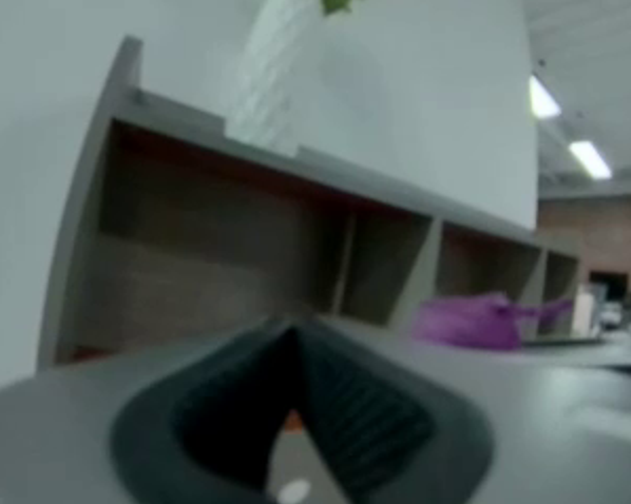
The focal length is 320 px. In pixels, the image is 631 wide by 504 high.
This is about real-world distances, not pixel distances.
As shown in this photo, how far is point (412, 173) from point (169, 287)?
38.8 cm

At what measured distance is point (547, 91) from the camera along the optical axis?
6.070 ft

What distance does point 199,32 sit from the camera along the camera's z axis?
0.287 metres

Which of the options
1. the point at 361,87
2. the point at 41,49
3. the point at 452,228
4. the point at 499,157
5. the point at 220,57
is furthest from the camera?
the point at 499,157

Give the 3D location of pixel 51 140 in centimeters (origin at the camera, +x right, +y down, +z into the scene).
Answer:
(-25.4, -9.2, 23.3)

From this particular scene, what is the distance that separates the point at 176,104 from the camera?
282 millimetres

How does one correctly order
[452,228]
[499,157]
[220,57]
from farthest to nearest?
[499,157], [452,228], [220,57]

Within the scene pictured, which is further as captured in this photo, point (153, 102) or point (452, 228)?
point (452, 228)

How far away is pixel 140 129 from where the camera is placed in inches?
6.86

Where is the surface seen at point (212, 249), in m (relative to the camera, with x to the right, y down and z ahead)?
(-0.111, 0.001, 0.339)

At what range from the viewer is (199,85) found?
0.299 metres

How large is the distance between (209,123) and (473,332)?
0.964ft

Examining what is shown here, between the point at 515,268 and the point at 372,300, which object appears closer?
the point at 372,300

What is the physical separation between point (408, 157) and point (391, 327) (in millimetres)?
275

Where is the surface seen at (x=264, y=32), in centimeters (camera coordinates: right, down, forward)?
(-4.2, -18.3, 22.2)

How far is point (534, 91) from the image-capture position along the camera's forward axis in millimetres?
1851

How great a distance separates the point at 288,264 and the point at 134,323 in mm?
184

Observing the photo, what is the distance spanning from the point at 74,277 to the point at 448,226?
353 millimetres

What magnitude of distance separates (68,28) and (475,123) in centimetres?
70.8

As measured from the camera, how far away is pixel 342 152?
1.361ft

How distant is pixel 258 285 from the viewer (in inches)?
14.77

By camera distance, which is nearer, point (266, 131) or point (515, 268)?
point (266, 131)

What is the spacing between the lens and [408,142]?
0.482m
